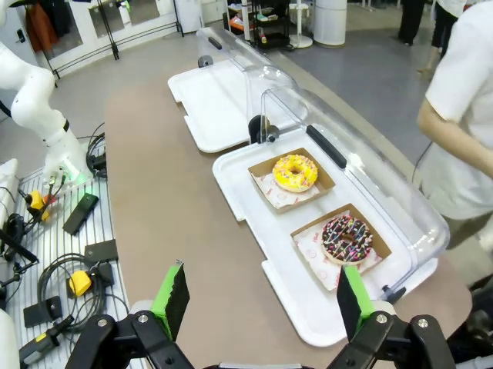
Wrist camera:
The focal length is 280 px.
If the robot turns its camera a little to the left, does the brown paper box at <324, 184> move toward the middle of the view?
(A) no (B) yes
(A) no
For someone behind the camera facing the same way, is the sprinkled donut at <347, 236> on their left-hand side?
(A) no (B) yes
(A) no
